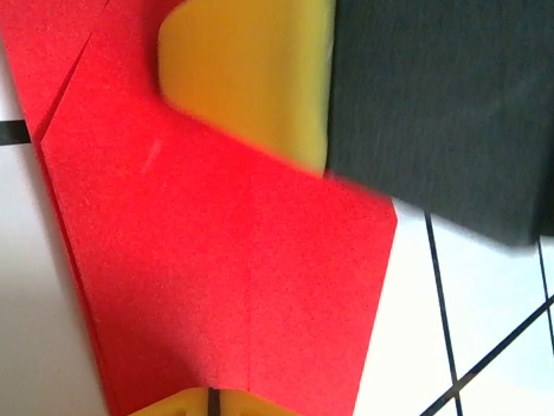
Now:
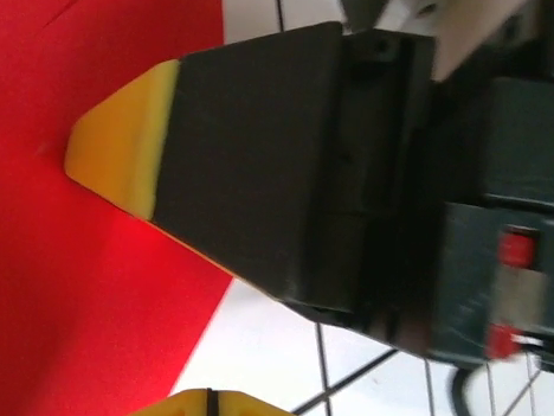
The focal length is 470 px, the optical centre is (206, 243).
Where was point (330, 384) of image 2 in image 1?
[458, 375]
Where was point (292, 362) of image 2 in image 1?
[418, 351]
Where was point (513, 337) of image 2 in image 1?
out of view
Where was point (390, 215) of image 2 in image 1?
out of view
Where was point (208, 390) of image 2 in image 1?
on the gripper
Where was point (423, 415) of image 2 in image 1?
out of view
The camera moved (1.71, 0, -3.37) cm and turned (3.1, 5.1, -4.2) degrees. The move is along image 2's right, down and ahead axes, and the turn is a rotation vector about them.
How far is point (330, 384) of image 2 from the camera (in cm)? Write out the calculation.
Same point in image 1: (458, 375)
Lens distortion: small
Without the rotation = (458, 375) rotated by (-3.1, -5.1, 4.2) degrees = (399, 413)
Parallax in x = 399 - 330 = 69 px
Pixels from centre = 399 - 206 = 193 px
Depth = (focal length * move right - pixels from centre * move ahead) / parallax = (470 * 1.71 - 193 * (-3.37)) / 69 = (803.7 - (-650.41)) / 69 = 1454.11 / 69 = 21.1 cm
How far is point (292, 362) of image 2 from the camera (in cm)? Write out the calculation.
Same point in image 1: (418, 351)
Lens distortion: small
Without the rotation = (418, 351) rotated by (-3.1, -5.1, 4.2) degrees = (363, 387)
Parallax in x = 363 - 292 = 71 px
Pixels from centre = 363 - 206 = 157 px
Depth = (focal length * move right - pixels from centre * move ahead) / parallax = (470 * 1.71 - 157 * (-3.37)) / 71 = (803.7 - (-529.09)) / 71 = 1332.79 / 71 = 18.8 cm
